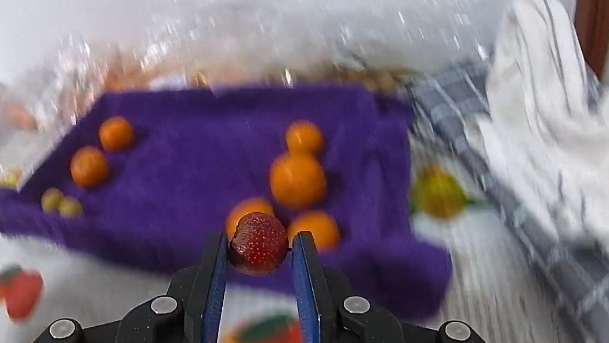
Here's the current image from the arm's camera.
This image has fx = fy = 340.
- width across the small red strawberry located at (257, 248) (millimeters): 20
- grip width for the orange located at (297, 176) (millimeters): 42
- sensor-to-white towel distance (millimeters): 190
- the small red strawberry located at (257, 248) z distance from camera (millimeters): 114
